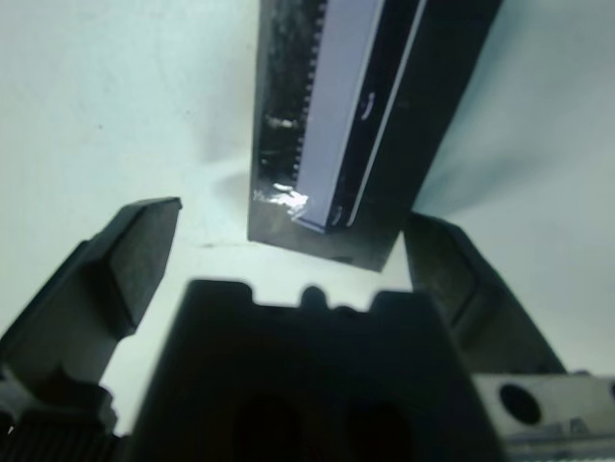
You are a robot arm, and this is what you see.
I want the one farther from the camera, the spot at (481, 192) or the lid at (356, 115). The spot at (481, 192)
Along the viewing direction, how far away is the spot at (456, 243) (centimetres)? Around 8.4 cm
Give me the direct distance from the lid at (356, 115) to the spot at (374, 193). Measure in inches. Around 1.1 in
